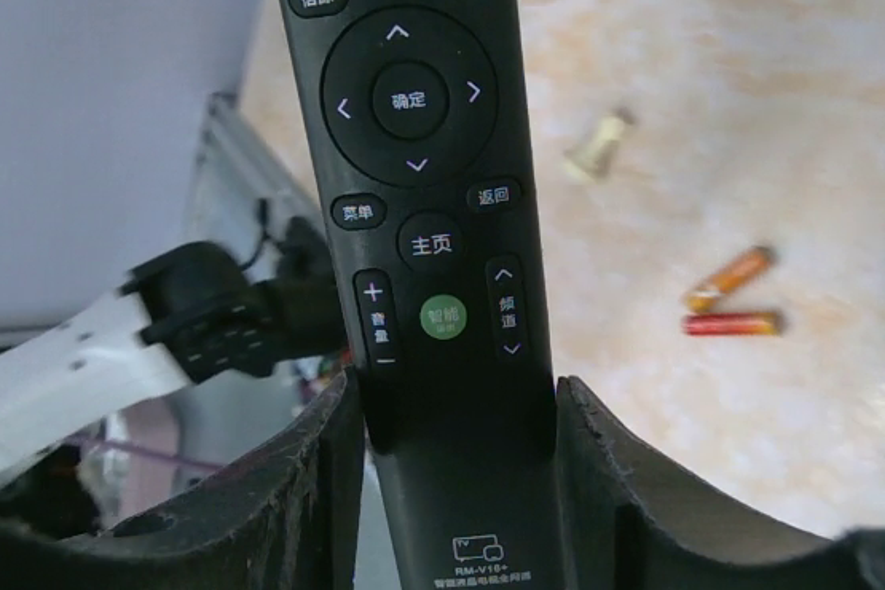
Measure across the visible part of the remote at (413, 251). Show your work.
Physical size ≈ 3.7 cm
Edge pixels: (335, 259), (537, 239)
Size in the image = √((537 - 335)² + (259 - 239)²) = 203 px
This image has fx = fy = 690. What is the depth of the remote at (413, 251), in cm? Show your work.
Distance from the camera = focal length × physical size / size in the image = 690 × 3.7 / 203 = 12.6 cm
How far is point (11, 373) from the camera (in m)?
0.408
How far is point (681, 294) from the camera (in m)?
0.338
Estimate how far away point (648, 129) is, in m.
0.344
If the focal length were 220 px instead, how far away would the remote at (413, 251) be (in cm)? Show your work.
Distance from the camera = focal length × physical size / size in the image = 220 × 3.7 / 203 = 4.0 cm
